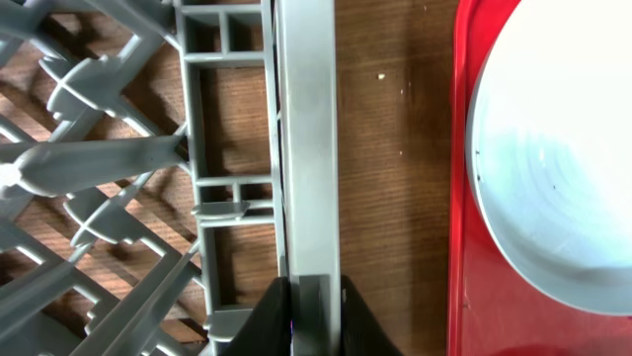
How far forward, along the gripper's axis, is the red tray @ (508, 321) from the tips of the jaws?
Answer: 6.0 cm.
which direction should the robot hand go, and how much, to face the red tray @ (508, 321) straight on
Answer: 11.2 cm to the right, then 8.5 cm down.
